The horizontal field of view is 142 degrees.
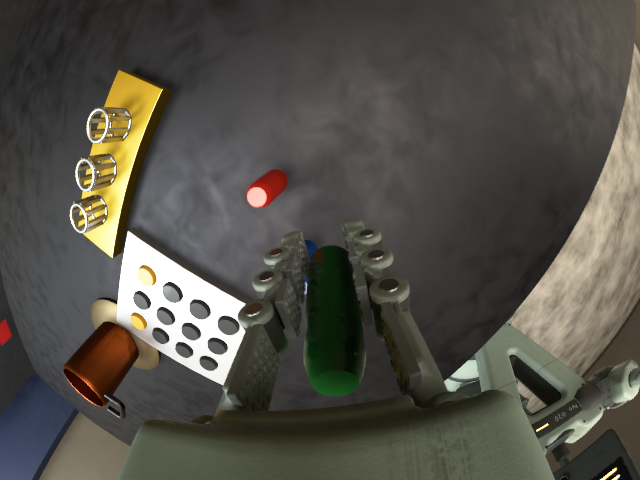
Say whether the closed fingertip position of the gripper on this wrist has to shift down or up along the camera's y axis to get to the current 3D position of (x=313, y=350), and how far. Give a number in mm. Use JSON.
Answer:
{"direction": "down", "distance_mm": 34}

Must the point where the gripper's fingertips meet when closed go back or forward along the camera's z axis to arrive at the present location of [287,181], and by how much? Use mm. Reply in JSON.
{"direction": "forward", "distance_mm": 159}

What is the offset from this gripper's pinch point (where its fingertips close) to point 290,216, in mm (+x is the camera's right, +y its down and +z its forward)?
(-41, -39, 180)

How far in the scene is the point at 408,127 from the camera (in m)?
0.28

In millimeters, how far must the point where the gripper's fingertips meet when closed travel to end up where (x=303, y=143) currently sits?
194

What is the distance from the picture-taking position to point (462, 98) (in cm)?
26.5

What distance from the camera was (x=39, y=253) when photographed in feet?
1.20

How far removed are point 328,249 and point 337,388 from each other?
0.297 feet

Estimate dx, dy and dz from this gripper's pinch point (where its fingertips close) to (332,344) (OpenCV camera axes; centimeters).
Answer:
(0.2, 3.0, -5.7)

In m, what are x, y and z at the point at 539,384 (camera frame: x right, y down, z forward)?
(0.563, 0.371, 0.415)

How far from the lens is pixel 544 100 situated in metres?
0.25

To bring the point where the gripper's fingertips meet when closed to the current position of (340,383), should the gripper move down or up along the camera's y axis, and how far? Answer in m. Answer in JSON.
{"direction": "down", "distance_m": 0.045}

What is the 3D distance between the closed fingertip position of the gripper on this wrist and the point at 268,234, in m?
0.20

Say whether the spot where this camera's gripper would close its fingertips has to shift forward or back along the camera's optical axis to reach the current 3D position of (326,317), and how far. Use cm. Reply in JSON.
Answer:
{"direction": "back", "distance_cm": 4.3}

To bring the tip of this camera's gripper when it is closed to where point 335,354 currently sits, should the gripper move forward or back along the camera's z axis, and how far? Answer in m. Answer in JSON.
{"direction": "back", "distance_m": 0.061}

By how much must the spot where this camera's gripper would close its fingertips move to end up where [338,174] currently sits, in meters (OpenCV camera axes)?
(0.020, -0.089, 0.159)

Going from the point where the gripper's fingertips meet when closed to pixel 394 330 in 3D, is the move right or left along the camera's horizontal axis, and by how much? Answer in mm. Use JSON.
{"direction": "right", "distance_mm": 19}

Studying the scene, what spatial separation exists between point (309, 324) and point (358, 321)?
0.86 inches

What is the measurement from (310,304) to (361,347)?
0.04m

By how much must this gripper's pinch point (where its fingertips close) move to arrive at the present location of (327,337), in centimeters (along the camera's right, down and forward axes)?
(0.0, 2.9, -5.4)
